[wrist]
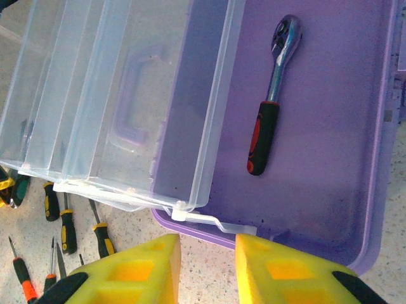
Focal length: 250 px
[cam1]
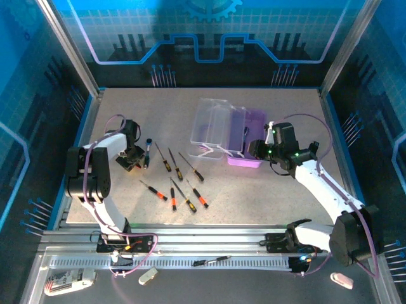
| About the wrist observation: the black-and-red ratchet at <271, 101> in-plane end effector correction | right: 0.060 meters and up: 0.015 meters |
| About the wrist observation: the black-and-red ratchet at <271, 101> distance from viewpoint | 0.227 meters |
